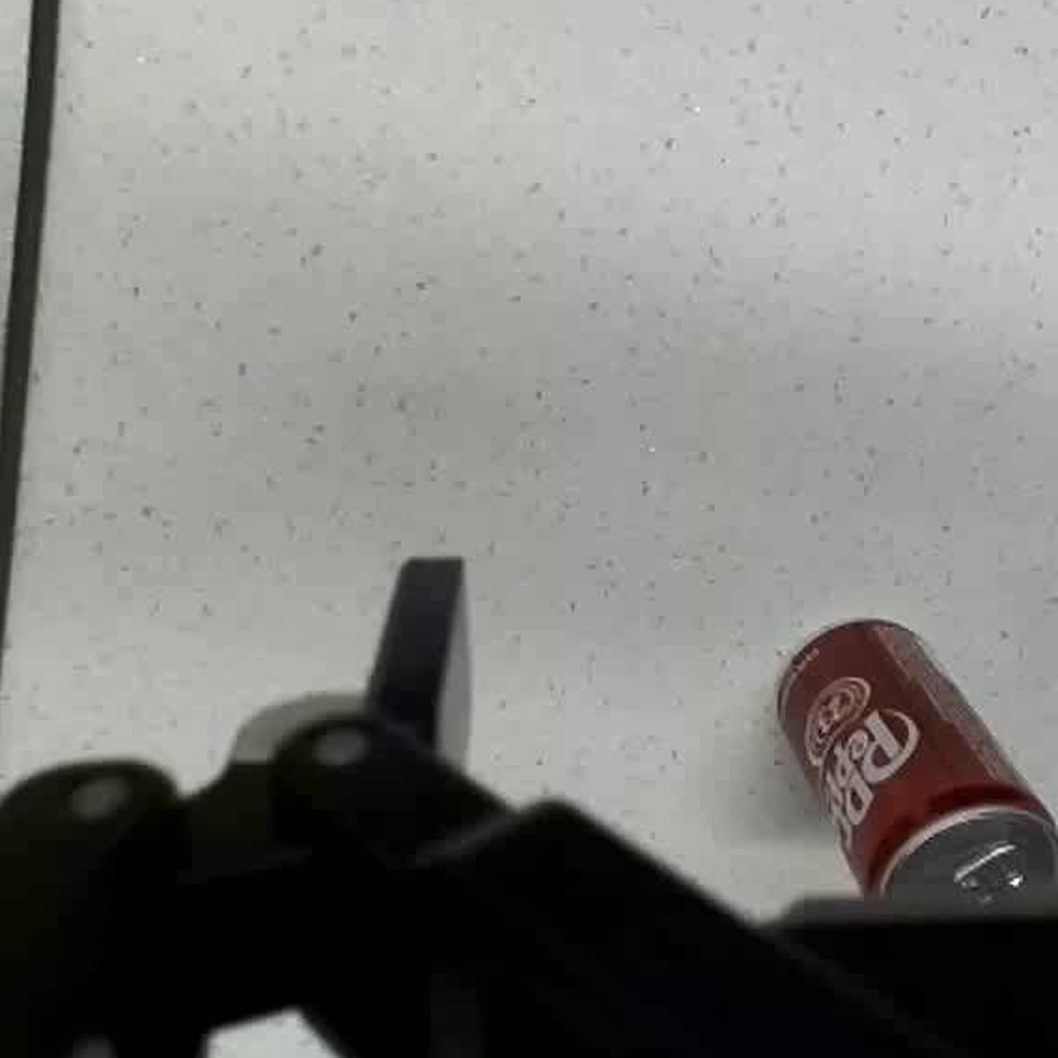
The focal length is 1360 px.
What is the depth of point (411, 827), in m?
0.10
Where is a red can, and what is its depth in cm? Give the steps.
Position in the image: (943, 818)
Edge pixels: (831, 815), (992, 736)
Span in pixels = sqrt((992 - 831)^2 + (815 - 736)^2) = 179 px
True span: about 5.2 cm
Distance from the camera = focal length * true span / span in pixels = 1360 * 5.2 / 179 = 39.5 cm
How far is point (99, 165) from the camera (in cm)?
37.1
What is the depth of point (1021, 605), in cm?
46.7
